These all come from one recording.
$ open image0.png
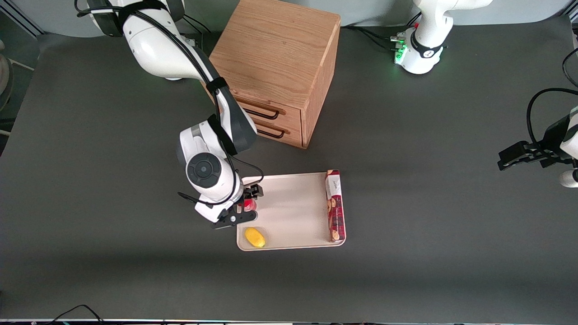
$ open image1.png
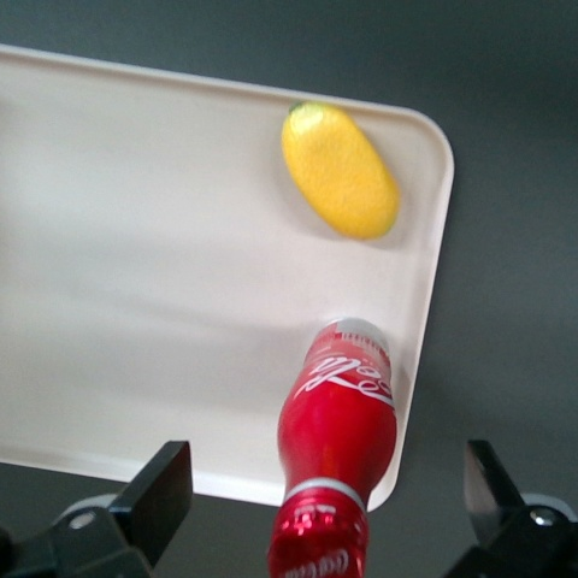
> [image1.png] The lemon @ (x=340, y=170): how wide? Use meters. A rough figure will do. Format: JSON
{"value_m": 0.04}
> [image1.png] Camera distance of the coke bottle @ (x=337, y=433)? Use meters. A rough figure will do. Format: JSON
{"value_m": 0.17}
